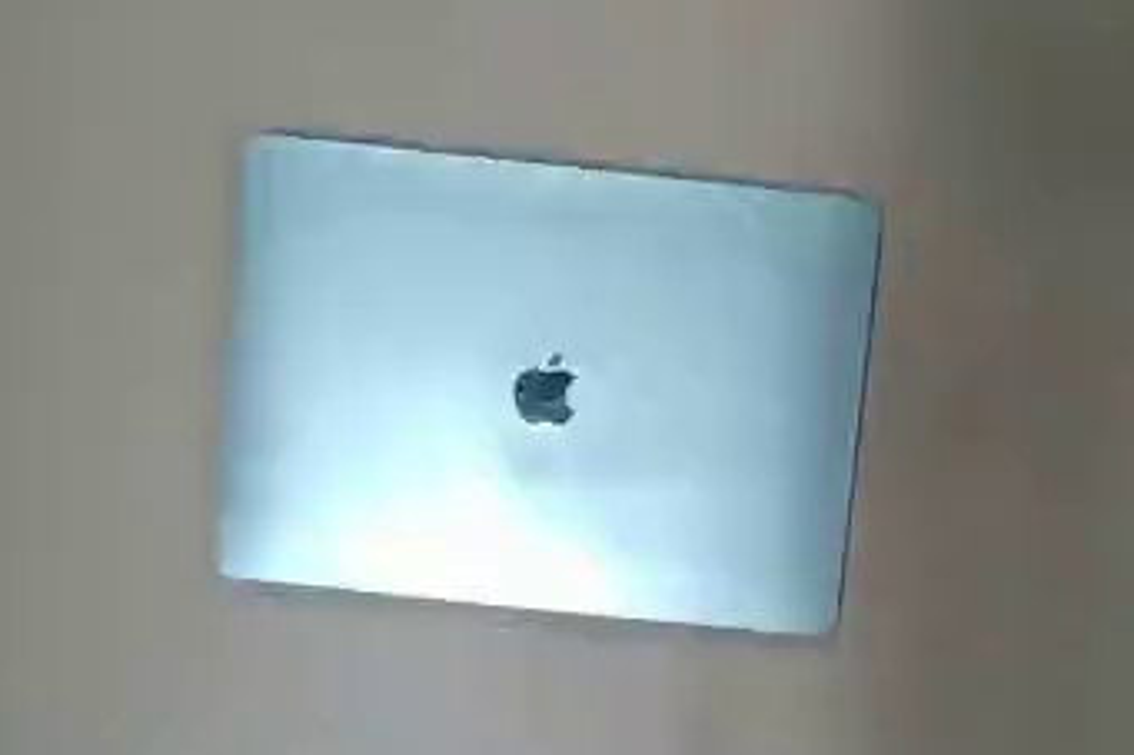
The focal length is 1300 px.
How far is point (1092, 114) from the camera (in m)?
0.623
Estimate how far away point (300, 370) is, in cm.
62.1
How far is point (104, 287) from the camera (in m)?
0.615
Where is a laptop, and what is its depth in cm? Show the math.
Pixel: (530, 384)
Opposite edges: (229, 352), (858, 419)
Apparent size = √((858 - 229)² + (419 - 352)²) = 633 px
True size ≈ 30.5 cm
Depth = focal length × true size / apparent size = 1300 × 30.5 / 633 = 62.6 cm
